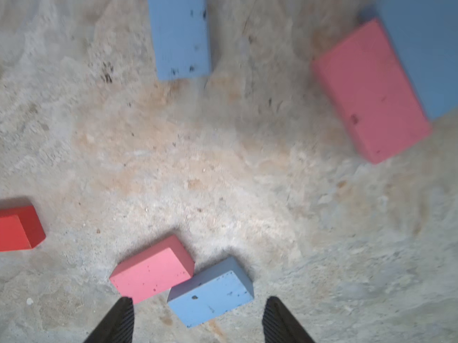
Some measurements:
Operator: Is the spare pink block at a distance of less than 0.2 m from the tips of the gripper fingers? (yes/no)
Robot: Yes
